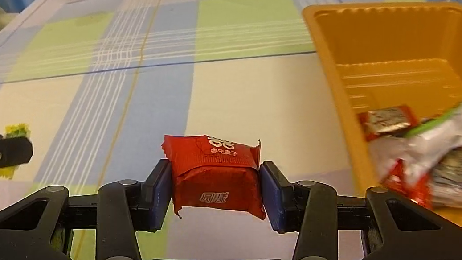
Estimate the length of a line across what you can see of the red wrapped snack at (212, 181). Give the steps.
Physical size ≈ 2.9 cm
Edges: (211, 207), (216, 138)
Size in pixels = √((216 - 211)² + (207 - 138)²) = 69 px
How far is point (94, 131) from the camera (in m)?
0.333
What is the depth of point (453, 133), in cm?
20.8
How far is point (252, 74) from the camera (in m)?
0.372
